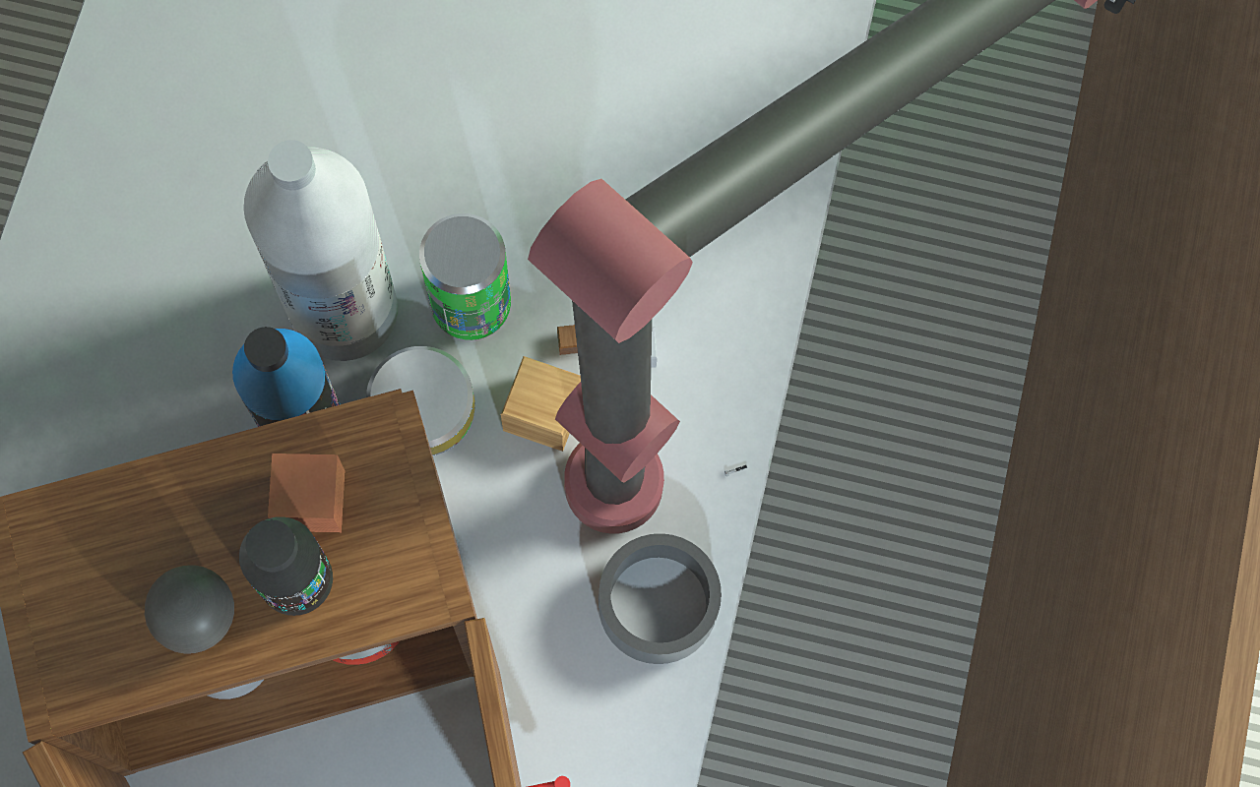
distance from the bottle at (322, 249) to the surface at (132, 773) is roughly 0.4 meters
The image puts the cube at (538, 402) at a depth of 1.6 meters.
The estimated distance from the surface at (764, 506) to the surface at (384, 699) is 0.8 meters.
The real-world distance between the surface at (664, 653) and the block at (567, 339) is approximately 0.3 meters.
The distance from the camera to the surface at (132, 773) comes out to 1.5 meters.
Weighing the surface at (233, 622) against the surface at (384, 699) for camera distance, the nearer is the surface at (233, 622).
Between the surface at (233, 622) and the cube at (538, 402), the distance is 0.3 meters.
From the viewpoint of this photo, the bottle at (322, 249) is 1.4 meters away.
